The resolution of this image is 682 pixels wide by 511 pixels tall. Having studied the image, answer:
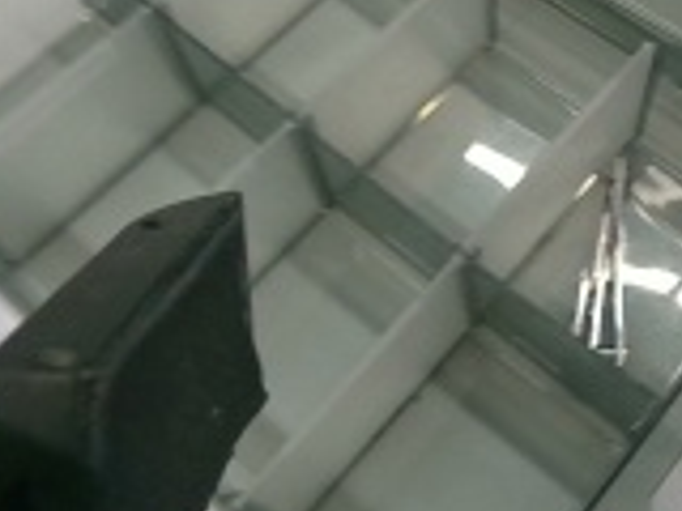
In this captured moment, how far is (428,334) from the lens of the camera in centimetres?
19.5

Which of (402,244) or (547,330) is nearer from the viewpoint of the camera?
(547,330)

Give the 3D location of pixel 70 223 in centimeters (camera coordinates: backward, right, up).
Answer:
(-24.8, -6.6, 0.9)

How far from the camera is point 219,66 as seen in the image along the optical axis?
214mm

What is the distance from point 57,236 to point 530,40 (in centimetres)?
13.2

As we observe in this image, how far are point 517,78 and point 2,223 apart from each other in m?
0.131

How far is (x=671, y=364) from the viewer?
0.678 feet

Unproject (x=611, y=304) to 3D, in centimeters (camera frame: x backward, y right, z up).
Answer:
(-21.4, 6.4, -1.2)

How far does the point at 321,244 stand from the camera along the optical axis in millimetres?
233

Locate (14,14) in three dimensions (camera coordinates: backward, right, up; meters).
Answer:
(-0.256, -0.084, 0.064)

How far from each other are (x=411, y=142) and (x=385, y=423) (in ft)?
0.239

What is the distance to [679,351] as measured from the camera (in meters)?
0.207

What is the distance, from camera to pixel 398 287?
0.225 metres

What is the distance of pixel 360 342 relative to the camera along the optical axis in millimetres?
222

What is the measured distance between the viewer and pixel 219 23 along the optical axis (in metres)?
0.241

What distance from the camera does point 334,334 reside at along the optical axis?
0.225m

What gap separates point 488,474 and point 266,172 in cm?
8.2

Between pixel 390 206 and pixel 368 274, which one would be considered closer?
pixel 390 206

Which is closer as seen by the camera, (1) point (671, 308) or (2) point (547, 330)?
(2) point (547, 330)

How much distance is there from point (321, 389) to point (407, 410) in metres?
0.021

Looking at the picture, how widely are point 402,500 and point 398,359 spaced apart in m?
0.036
